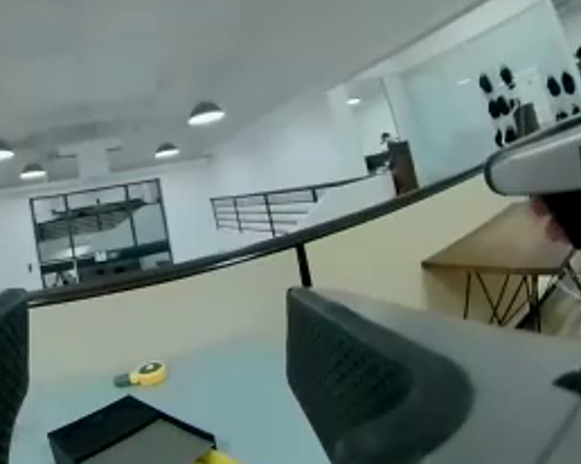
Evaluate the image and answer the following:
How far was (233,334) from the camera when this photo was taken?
120.4cm

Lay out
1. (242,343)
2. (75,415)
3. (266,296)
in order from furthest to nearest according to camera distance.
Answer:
(266,296) → (242,343) → (75,415)

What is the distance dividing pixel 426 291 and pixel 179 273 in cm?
117.2

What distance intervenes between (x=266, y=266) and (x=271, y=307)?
148 millimetres

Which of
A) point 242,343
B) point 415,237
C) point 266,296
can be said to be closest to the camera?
point 242,343

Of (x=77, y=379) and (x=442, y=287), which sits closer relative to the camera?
(x=77, y=379)

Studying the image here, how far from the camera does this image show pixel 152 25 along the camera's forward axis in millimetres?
3364

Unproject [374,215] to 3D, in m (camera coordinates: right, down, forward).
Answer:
(0.359, -0.065, 1.542)

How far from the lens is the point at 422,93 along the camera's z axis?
216.12 inches

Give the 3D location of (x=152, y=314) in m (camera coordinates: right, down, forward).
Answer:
(-0.418, 0.280, 1.051)

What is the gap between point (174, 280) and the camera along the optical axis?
1086 millimetres

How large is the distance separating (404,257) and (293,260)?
1.892ft

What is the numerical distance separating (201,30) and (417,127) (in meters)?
3.838

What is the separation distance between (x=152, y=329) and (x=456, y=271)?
1.351m

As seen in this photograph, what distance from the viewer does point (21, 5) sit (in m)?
2.123

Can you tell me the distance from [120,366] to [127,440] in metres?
0.476

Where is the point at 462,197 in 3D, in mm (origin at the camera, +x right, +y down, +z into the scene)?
(919, -145, 1880)

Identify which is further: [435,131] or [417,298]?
[435,131]

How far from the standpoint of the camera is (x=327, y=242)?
1.393 meters

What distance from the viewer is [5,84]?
3.242m

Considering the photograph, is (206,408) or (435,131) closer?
(206,408)

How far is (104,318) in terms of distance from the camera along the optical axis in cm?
97.2

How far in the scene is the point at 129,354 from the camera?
1020mm
